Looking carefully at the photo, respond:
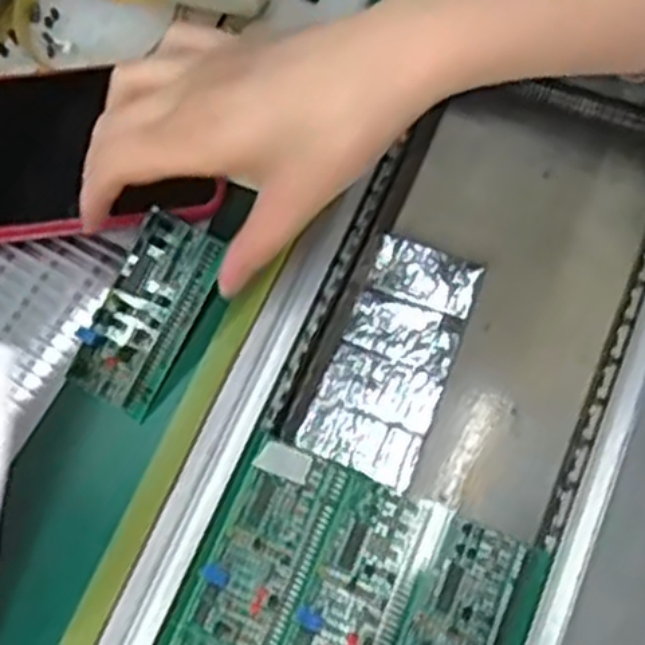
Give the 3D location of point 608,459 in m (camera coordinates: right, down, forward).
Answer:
(0.114, 0.054, 0.394)

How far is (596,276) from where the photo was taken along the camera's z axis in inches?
21.38

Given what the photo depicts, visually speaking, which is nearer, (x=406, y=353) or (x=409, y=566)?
(x=409, y=566)

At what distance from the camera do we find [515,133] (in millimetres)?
559

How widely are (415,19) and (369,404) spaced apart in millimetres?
243

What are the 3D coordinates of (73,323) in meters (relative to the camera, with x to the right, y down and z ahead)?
(-0.109, 0.001, 0.418)

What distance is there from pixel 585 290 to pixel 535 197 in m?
0.06

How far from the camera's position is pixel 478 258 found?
0.54m

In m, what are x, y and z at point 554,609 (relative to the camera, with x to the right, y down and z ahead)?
(0.088, 0.108, 0.376)

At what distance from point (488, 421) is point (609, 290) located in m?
0.10

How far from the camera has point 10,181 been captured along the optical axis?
27.28 inches

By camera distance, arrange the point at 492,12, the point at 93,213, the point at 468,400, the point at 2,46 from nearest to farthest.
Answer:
the point at 492,12 → the point at 93,213 → the point at 2,46 → the point at 468,400

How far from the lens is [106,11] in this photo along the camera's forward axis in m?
0.47

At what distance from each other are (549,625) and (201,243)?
0.667 feet

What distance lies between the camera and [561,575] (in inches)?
14.99

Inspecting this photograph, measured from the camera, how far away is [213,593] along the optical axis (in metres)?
0.39

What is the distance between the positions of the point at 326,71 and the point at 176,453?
0.17m

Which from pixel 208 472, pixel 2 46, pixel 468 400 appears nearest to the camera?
pixel 208 472

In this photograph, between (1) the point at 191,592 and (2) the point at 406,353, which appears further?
(2) the point at 406,353

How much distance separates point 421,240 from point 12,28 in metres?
0.24

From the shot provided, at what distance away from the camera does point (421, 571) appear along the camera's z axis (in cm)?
38.8

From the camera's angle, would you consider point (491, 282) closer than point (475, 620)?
No

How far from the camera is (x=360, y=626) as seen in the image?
383mm
